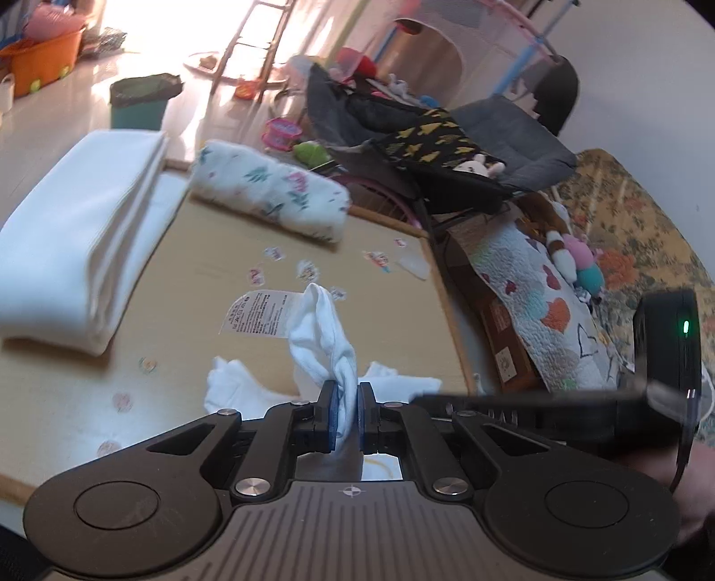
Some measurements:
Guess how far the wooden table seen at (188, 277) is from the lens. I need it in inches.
around 10.7 in
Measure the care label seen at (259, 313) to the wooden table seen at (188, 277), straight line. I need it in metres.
around 0.073 m
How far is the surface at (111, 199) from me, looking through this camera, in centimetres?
around 20.1 cm
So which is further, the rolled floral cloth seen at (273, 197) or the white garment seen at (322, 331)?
the rolled floral cloth
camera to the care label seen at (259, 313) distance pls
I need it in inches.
around 11.2 in
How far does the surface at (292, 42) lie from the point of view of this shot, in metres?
around 1.587 m
